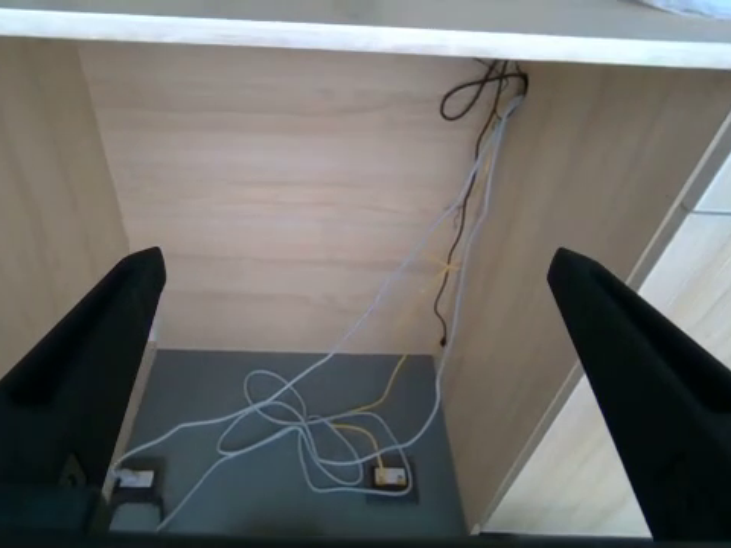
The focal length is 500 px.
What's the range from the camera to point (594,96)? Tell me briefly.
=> Along the camera's viewing axis, point (594,96) is 669 millimetres out.
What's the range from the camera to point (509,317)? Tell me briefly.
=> Along the camera's viewing axis, point (509,317) is 890 millimetres out.
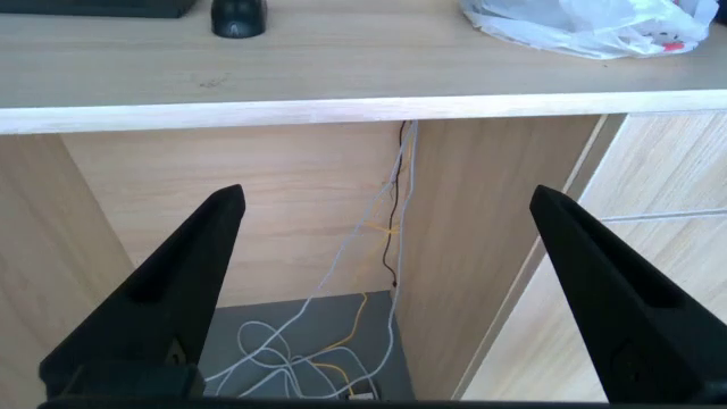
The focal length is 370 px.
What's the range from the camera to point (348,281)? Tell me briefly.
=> Along the camera's viewing axis, point (348,281) is 1196 millimetres out.
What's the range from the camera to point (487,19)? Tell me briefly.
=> Along the camera's viewing axis, point (487,19) is 385 millimetres out.
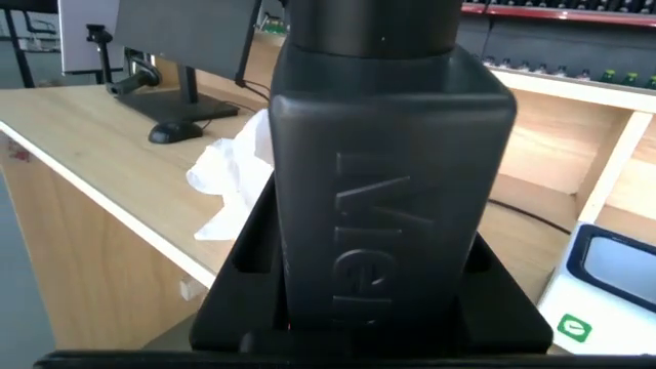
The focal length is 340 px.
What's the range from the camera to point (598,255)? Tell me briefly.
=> Along the camera's viewing axis, point (598,255) is 301 millimetres out.
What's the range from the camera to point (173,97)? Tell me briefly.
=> Along the camera's viewing axis, point (173,97) is 820 millimetres out.
